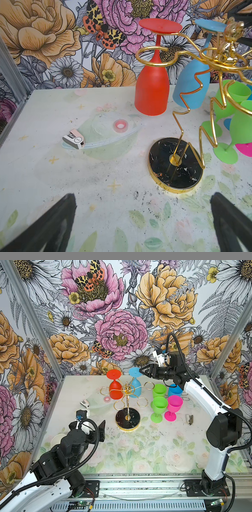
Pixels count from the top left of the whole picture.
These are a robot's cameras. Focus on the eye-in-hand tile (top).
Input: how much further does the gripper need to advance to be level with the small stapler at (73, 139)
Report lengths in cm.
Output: About 28.6 cm
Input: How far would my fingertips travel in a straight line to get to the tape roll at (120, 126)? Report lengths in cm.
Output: About 40.7 cm
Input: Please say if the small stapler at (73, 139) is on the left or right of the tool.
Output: Left
